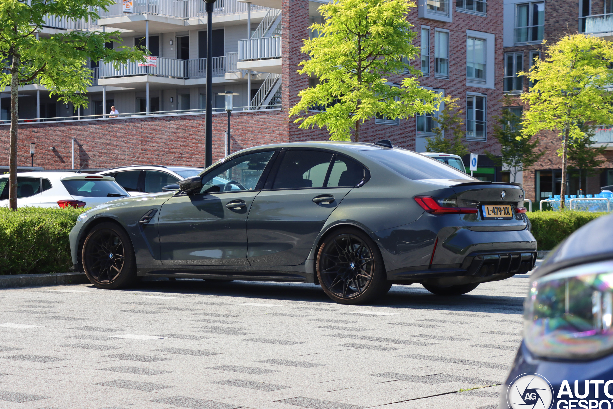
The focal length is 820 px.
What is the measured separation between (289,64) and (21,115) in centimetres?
2289

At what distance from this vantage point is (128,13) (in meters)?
42.7

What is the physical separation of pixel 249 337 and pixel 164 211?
11.3 feet

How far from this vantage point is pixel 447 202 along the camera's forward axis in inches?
294

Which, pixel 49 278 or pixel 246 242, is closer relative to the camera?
pixel 246 242

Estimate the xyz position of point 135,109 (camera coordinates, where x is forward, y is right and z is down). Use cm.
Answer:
(4491, -940, -521)

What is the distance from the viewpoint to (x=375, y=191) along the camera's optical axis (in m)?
7.81

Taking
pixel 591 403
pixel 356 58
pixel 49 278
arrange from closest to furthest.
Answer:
pixel 591 403 < pixel 49 278 < pixel 356 58

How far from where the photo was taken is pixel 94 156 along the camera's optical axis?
3993 centimetres

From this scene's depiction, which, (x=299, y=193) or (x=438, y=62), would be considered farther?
(x=438, y=62)

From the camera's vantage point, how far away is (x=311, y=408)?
3.87m

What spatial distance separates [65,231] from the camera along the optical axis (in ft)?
35.9

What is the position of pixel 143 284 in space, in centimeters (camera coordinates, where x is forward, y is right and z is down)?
(1029, -205, 101)

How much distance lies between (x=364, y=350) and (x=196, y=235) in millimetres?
3751

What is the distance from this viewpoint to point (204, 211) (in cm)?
879

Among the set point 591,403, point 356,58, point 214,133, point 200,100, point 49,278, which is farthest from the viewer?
point 200,100

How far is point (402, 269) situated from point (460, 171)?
4.66ft

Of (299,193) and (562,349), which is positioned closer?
(562,349)

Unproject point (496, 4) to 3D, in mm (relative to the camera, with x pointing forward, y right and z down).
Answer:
(44654, 10376, -10909)

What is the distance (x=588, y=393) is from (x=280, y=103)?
35956mm

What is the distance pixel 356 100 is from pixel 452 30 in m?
18.4

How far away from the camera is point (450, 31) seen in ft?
137

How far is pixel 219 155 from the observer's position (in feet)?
121
